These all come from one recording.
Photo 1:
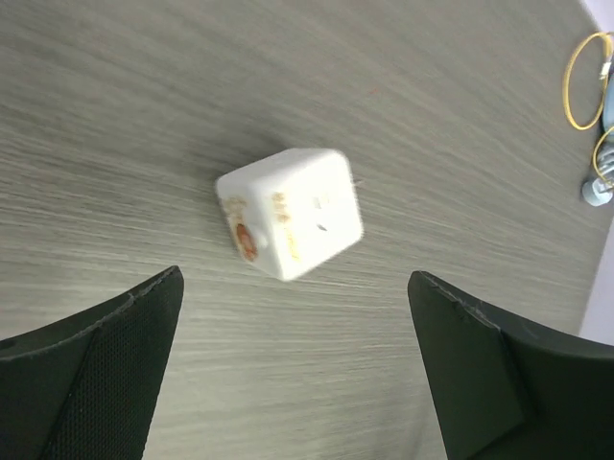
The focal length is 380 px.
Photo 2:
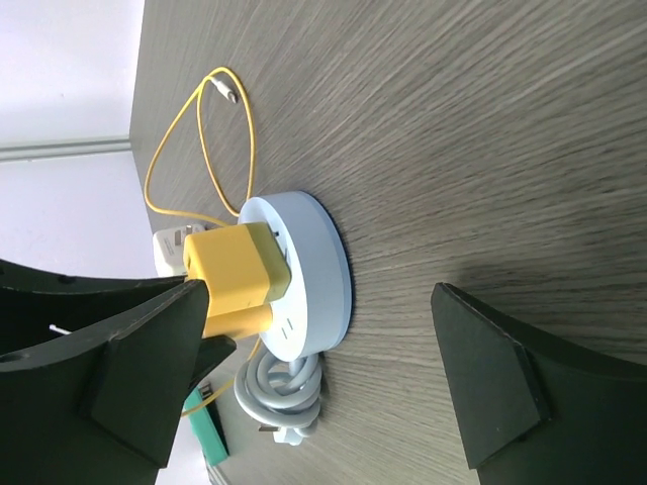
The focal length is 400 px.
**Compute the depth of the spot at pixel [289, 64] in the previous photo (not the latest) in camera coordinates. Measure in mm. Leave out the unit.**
236

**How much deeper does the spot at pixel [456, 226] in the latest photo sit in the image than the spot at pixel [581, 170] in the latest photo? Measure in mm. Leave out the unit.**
41

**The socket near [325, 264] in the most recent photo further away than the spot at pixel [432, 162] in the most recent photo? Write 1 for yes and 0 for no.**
1

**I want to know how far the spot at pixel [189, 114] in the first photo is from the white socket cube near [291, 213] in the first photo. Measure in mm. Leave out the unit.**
82

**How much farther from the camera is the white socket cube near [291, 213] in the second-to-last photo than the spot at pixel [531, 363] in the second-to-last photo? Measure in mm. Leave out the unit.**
114

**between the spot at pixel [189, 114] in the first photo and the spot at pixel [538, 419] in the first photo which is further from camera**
spot at pixel [189, 114] in the first photo

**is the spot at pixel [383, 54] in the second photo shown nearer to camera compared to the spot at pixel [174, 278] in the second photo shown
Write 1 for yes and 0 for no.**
1

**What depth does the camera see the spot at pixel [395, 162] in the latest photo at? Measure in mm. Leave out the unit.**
169

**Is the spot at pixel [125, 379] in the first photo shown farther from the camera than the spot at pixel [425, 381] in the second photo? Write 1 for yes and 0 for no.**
0

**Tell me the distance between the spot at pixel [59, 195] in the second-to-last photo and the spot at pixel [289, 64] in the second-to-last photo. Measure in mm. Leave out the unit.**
150

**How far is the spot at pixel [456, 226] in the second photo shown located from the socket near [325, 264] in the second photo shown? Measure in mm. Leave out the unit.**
78

